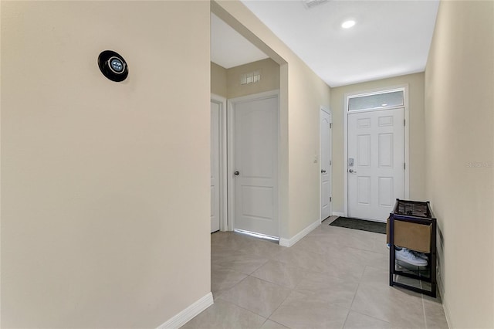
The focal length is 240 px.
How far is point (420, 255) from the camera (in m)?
2.193
